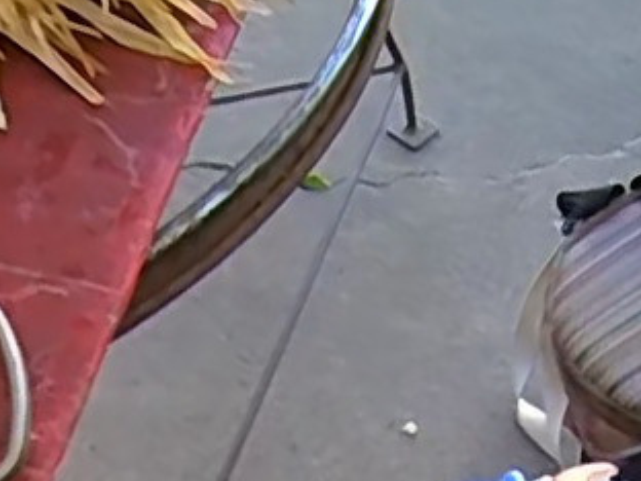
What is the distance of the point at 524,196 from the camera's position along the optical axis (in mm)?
1078

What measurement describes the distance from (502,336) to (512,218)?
0.135 m

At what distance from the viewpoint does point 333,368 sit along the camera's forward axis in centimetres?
98.8

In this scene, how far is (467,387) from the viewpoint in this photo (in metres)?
0.955

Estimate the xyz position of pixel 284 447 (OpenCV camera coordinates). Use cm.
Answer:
(-2.7, 16.5, 94.2)

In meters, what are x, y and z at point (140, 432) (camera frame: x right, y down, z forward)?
(-0.143, 0.154, 0.964)

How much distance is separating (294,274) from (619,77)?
40.3 cm

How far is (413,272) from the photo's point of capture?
1.049 metres

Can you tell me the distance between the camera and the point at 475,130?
1.162 meters

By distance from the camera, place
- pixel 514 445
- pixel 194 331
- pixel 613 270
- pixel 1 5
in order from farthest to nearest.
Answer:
pixel 194 331 → pixel 514 445 → pixel 613 270 → pixel 1 5

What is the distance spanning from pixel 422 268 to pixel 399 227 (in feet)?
0.191

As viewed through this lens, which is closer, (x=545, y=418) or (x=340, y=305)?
(x=545, y=418)

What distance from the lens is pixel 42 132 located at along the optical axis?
511mm

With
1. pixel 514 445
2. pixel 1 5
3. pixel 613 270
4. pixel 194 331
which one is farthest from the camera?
pixel 194 331

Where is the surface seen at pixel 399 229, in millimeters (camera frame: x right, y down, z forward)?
(75, -11, 1087)

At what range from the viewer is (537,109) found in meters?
1.164

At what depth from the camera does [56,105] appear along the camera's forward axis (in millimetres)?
521

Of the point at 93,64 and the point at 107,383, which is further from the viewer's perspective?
the point at 107,383

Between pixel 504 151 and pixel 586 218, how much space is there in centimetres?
28.9

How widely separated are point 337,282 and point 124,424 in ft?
0.712

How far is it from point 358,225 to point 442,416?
226 mm

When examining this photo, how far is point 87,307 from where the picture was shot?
18.01 inches
